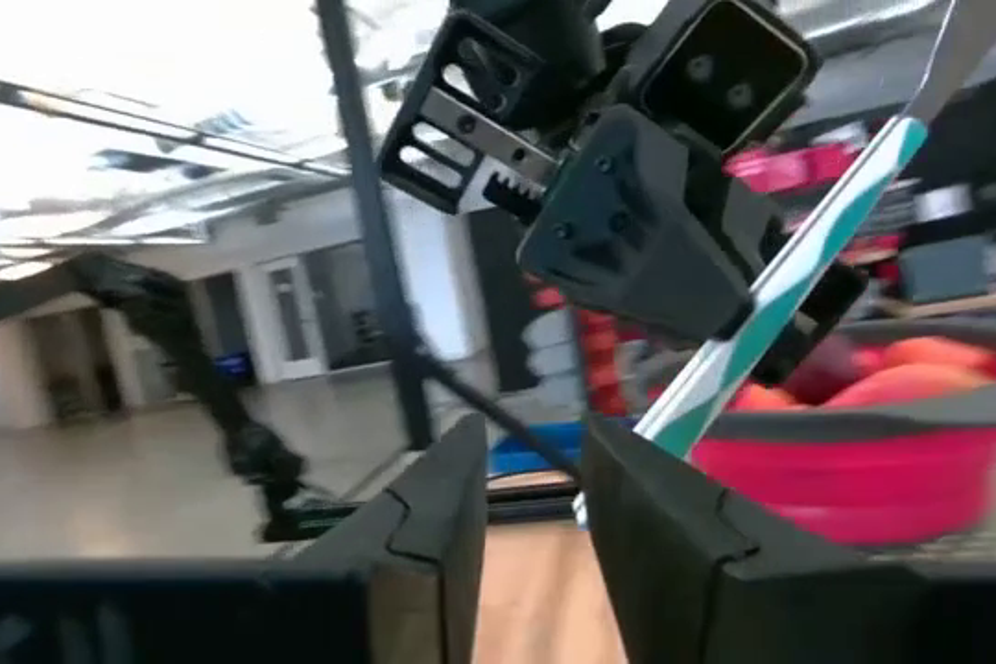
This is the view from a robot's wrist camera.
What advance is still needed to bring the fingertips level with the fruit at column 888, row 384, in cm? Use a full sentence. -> Moving straight along its axis, the tool tip reaches the level of the fruit at column 888, row 384 after 15.5 cm.
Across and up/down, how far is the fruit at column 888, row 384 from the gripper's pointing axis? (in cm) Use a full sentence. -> To line the gripper up with the fruit at column 888, row 384 in its own frame, it should move 18.4 cm right and 6.3 cm down.
